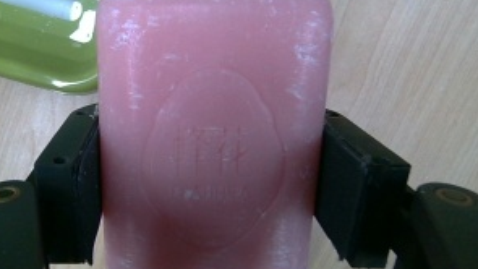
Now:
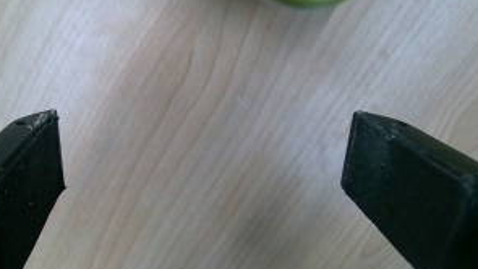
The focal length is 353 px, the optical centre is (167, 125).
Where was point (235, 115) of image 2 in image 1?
hidden
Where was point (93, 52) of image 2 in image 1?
out of view
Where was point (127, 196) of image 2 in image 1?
hidden
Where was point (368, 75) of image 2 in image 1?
hidden
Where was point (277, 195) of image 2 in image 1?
hidden
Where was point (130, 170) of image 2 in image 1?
hidden
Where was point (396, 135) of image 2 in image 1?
on the gripper
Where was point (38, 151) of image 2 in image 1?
on the gripper
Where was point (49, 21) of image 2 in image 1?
out of view
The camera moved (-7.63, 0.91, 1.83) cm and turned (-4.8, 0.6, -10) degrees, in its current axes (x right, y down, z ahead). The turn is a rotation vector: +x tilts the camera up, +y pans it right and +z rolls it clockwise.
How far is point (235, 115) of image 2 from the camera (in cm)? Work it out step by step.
Same point in image 1: hidden, so can't triangulate
Estimated depth ~ 16.0 cm
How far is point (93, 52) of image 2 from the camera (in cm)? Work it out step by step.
Same point in image 1: out of view, so can't triangulate
Estimated depth ~ 15.3 cm
